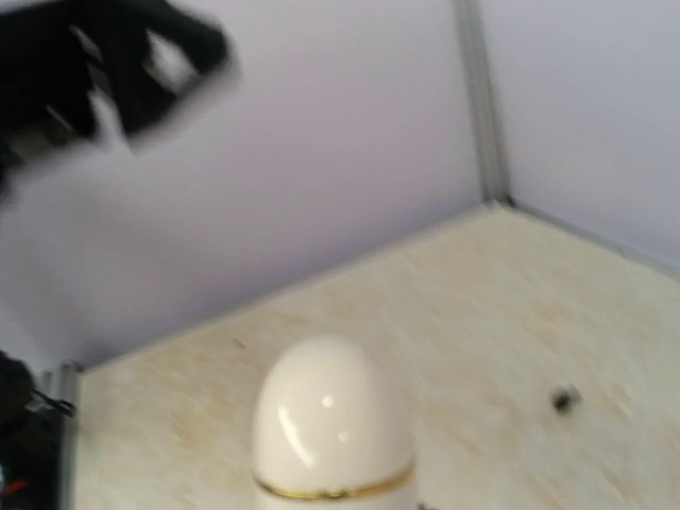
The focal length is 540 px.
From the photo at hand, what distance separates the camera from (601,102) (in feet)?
2.111

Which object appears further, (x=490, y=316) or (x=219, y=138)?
(x=219, y=138)

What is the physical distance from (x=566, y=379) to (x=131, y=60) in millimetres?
459

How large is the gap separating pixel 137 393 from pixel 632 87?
711mm

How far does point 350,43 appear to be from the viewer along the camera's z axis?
757mm

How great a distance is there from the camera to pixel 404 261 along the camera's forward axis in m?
0.784

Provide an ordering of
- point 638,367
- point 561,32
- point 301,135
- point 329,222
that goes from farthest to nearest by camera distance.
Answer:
1. point 329,222
2. point 301,135
3. point 561,32
4. point 638,367

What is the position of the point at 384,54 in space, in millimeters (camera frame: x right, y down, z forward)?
(74, -301, 783)

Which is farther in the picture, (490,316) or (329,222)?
(329,222)

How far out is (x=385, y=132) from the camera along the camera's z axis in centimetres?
82.6

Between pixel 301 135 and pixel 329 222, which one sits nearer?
pixel 301 135

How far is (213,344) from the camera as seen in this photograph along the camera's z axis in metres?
0.704

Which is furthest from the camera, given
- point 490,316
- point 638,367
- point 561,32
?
point 561,32

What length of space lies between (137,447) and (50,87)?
17.92 inches

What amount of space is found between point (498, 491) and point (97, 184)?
1.977ft

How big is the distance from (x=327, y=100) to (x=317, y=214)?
17.2cm

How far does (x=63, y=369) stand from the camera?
0.737m

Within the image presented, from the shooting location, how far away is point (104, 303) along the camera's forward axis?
2.438ft

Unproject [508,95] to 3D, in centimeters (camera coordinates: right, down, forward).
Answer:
(27.5, -25.4, 81.7)

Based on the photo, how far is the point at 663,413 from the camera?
1.349 ft

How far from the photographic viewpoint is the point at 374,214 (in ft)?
2.840

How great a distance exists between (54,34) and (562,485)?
0.433 meters

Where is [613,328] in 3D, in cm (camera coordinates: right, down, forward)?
(29.3, 7.7, 52.9)
